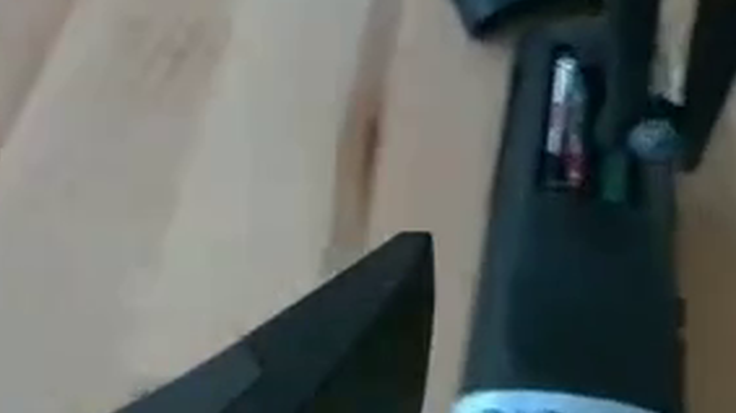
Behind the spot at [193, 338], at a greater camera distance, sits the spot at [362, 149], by 3 cm.
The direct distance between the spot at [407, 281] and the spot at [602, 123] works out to 10 cm.
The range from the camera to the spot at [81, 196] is 20 cm.
